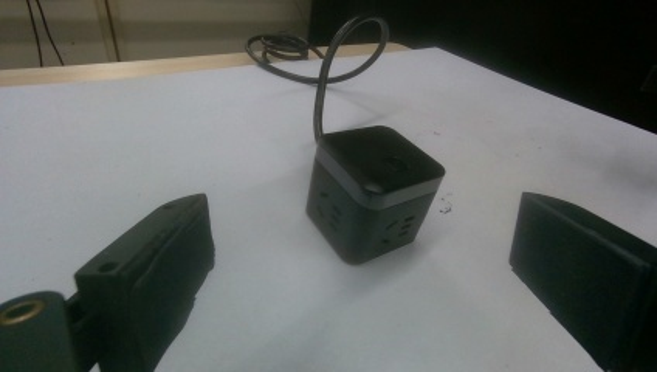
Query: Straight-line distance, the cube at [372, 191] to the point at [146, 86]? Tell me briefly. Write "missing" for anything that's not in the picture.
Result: Roughly 27.8 centimeters.
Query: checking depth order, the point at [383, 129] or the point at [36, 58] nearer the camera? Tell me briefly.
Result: the point at [383, 129]
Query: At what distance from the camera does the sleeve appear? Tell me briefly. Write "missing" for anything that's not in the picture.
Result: missing
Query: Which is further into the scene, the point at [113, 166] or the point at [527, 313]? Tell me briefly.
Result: Probably the point at [113, 166].
